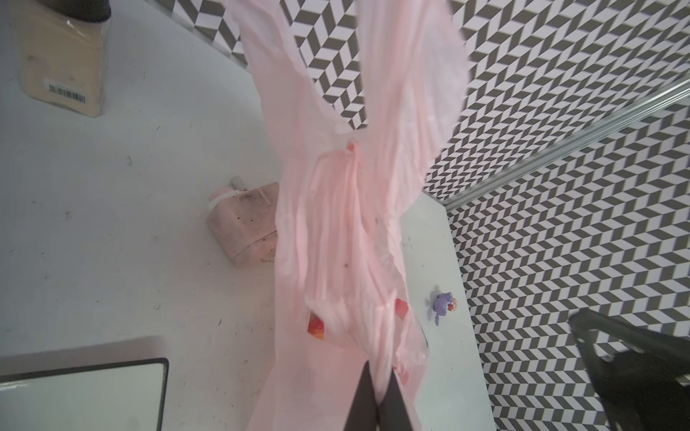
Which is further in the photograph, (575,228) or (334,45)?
(575,228)

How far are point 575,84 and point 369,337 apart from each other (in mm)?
682

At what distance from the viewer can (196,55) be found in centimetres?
32.8

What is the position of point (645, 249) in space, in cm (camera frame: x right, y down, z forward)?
(60.6, 2.4, 52.9)

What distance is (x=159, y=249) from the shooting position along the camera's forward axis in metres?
0.230

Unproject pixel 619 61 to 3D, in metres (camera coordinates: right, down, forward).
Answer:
(0.477, -0.320, 0.465)

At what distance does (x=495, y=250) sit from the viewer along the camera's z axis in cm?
74.7

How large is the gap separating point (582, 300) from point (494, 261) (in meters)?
0.218

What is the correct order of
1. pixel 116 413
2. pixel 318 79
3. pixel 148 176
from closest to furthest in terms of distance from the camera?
pixel 116 413
pixel 148 176
pixel 318 79

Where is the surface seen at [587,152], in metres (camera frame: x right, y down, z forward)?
(0.568, -0.208, 0.634)

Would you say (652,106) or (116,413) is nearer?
(116,413)

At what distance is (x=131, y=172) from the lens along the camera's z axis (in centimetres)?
23.5

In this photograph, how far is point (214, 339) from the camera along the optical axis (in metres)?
0.238

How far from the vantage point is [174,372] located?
0.211m

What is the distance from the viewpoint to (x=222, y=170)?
301mm

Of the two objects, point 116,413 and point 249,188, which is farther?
point 249,188

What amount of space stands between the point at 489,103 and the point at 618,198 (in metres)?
0.383

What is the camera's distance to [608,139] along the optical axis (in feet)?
2.004

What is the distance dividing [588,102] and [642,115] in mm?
140

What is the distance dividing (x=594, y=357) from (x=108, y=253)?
1.286ft

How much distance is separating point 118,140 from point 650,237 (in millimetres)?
914

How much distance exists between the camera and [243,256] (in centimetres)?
25.7

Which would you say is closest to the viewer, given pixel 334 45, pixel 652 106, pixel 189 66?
pixel 189 66
